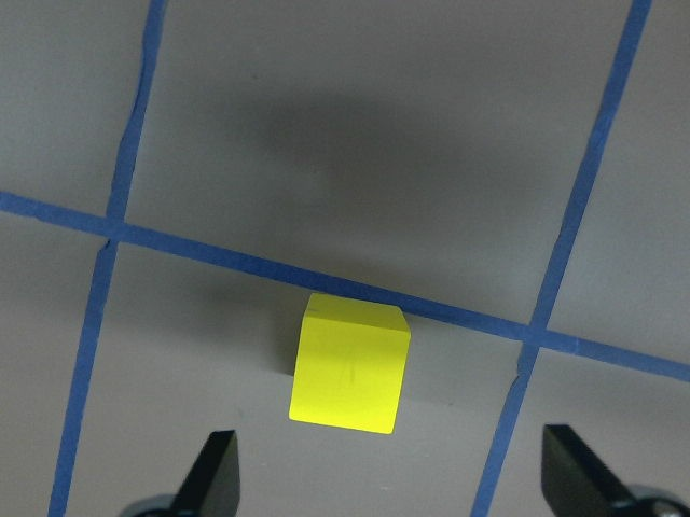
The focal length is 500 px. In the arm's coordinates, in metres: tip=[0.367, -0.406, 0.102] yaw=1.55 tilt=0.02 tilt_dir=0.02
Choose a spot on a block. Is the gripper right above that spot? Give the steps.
Block: pixel (350, 363)
Going straight down, the gripper lands at: (377, 380)
Gap right in the picture ≈ -0.011 m
Gap up in the picture ≈ 0.008 m
Picture right, in the arm's axes = (cos(yaw), sin(yaw)) = (cos(1.55), sin(1.55)) = (0.021, 1.000)
Picture up, in the arm's axes = (-sin(yaw), cos(yaw)) = (-1.000, 0.021)
Move = gap right × picture right + gap up × picture up = -0.011 × (0.021, 1.000) + 0.008 × (-1.000, 0.021) = (-0.008, -0.011) m
Target = tip + move = (0.367, -0.406) + (-0.008, -0.011) = (0.359, -0.417) m
Distance to move = √((-0.008)² + (-0.011)²) = 0.014 m
Lined up (within 0.02 m)? 0.014 < 0.02, so yes
